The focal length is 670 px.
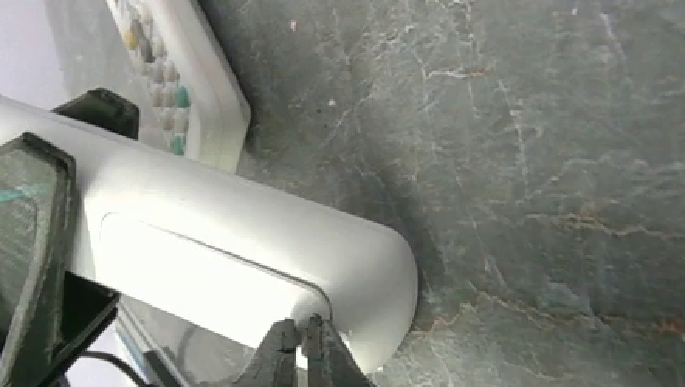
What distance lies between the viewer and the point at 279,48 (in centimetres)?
19.6

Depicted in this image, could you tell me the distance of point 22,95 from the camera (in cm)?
66.1

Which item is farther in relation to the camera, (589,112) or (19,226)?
(19,226)

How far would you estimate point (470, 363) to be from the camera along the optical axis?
147mm

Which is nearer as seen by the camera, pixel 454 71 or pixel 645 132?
pixel 645 132

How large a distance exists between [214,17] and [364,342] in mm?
138

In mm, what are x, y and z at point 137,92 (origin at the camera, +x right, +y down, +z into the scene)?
(-115, -56, 374)

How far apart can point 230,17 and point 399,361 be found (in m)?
0.12

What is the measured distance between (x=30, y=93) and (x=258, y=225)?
60.3 centimetres

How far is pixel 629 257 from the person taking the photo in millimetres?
104

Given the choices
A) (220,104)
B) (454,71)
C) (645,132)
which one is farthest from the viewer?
(220,104)

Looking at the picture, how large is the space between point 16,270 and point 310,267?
0.08 meters

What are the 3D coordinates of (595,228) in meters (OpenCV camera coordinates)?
(0.040, 0.006, 0.109)

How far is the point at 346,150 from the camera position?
175mm

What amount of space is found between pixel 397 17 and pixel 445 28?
0.052ft

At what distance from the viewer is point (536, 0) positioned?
0.11 metres

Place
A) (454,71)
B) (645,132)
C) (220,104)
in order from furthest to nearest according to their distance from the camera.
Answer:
(220,104) > (454,71) > (645,132)

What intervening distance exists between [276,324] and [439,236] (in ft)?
0.13

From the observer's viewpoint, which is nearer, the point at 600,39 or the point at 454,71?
the point at 600,39

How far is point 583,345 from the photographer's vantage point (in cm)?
11.6

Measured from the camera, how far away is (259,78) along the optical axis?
0.703 feet

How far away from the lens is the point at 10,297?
17.1cm

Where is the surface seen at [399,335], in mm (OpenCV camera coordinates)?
(13, 34, 156)
